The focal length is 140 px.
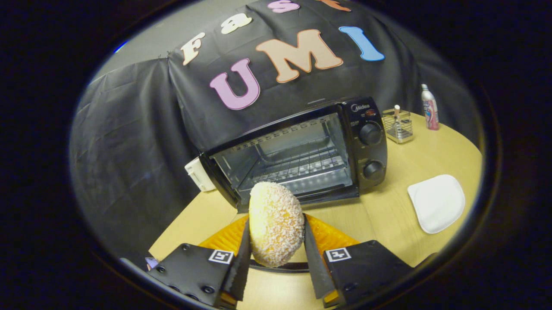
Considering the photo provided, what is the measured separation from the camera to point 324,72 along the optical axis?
1.708 feet

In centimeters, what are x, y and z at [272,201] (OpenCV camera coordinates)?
(-0.6, 4.0, 11.6)

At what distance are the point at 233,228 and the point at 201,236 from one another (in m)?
0.307

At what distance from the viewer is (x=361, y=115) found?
0.168 metres

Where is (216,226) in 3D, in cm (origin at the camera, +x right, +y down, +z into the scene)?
(-17.2, 20.5, 31.8)

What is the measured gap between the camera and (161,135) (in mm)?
689

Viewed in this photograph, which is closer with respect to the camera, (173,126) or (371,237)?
(371,237)

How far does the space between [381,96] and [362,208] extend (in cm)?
67.6

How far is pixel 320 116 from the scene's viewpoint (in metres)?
0.190

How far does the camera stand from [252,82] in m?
0.622

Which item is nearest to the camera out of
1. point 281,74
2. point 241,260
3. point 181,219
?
point 241,260

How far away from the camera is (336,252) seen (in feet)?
0.196

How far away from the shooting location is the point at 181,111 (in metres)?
0.806

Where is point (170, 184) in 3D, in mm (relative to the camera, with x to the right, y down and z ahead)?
(-710, 178, 702)

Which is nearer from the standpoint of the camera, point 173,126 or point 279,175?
point 279,175

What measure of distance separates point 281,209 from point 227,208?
0.334 meters

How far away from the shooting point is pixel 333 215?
22.9 cm

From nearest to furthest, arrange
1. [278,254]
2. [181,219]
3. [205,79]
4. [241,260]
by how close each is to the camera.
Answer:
1. [241,260]
2. [278,254]
3. [181,219]
4. [205,79]

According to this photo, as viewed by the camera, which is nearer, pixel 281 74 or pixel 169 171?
pixel 281 74

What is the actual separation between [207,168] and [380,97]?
813 millimetres

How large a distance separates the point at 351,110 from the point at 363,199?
0.189 m

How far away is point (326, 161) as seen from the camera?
1.112 ft

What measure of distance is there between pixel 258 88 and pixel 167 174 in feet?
2.674
